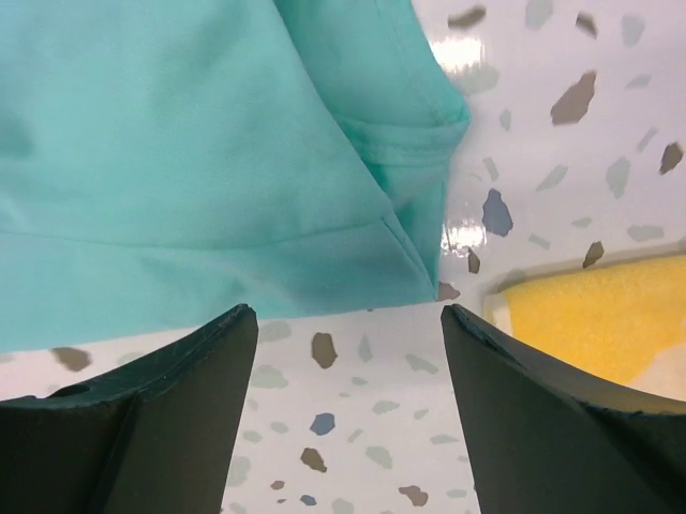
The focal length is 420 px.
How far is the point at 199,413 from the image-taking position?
0.314 ft

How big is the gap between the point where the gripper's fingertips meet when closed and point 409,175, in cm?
6.7

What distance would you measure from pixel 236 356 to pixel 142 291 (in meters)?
0.098

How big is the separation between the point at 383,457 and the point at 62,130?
0.723 ft

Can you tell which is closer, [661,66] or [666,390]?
[661,66]

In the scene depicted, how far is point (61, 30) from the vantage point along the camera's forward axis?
0.160 meters

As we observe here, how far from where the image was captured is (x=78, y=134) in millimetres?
173

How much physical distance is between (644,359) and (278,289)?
17.4 centimetres

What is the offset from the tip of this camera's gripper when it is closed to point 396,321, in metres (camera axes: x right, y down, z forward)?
(0.023, 0.010, 0.052)

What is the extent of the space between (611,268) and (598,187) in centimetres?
3.6

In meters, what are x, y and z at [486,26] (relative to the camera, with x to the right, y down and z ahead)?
(0.051, -0.090, 0.157)

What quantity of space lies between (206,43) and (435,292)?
0.463 feet

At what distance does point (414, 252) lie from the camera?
0.620ft

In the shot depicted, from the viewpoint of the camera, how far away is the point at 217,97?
0.168 metres

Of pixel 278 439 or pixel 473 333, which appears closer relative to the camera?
pixel 473 333

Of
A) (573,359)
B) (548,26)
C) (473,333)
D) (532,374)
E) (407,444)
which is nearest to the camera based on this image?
(532,374)

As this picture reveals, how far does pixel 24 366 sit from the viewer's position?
0.699 ft

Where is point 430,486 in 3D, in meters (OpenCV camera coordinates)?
(0.045, 0.127, 0.238)

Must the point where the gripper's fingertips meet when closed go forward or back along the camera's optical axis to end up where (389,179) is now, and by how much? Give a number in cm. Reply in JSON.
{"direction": "forward", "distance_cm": 2.9}

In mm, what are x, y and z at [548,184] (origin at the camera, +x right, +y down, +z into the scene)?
(83, -33, 178)

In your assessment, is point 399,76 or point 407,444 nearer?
point 399,76

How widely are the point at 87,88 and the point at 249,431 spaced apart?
0.178 m

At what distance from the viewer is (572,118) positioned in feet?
0.552

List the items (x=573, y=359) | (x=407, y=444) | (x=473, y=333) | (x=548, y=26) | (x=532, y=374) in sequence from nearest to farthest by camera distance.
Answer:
1. (x=532, y=374)
2. (x=473, y=333)
3. (x=548, y=26)
4. (x=573, y=359)
5. (x=407, y=444)

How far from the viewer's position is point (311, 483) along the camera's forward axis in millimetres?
238

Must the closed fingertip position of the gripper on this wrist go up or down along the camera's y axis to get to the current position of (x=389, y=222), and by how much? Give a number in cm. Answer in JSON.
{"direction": "up", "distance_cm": 3.6}

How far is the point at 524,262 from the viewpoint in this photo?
190 millimetres
